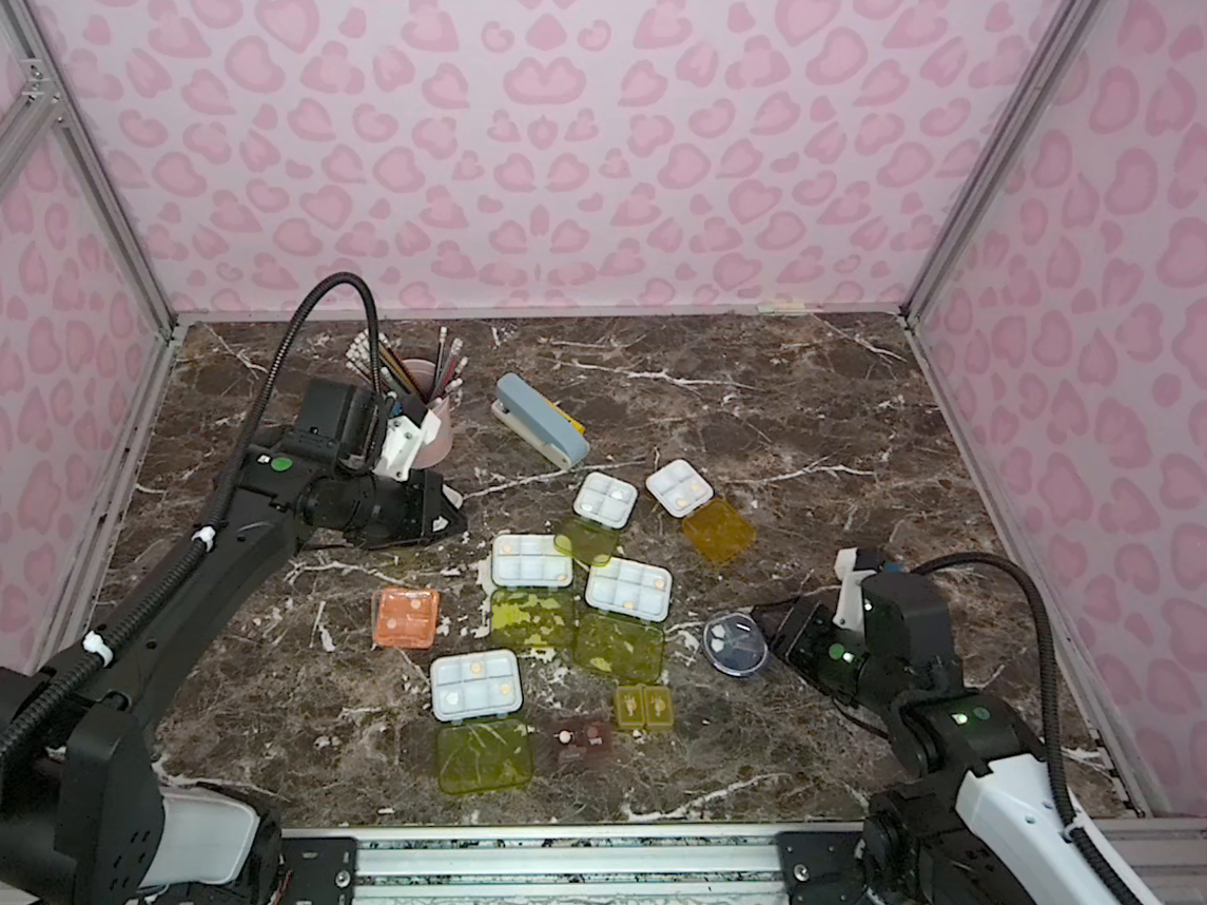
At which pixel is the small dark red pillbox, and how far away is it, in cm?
(581, 734), 84.6 cm
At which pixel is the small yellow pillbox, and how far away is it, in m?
(637, 705), 0.839 m
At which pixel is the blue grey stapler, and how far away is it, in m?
(525, 409), 1.052 m
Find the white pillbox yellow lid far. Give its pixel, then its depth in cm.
(721, 533), 99.2 cm
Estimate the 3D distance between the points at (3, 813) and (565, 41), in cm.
90.0
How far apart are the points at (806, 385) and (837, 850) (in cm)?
60.1
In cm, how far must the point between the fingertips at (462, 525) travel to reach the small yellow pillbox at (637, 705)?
27.0
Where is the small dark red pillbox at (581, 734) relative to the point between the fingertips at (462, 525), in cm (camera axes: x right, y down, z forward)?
12.6, 23.0, 3.3
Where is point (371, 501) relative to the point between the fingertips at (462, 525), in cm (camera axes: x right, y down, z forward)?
-7.5, -4.3, -11.5
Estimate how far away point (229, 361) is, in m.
1.186
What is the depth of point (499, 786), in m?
0.808
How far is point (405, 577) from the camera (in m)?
0.953
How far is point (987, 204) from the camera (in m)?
1.077
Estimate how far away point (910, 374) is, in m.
1.161
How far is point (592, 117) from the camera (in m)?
1.026
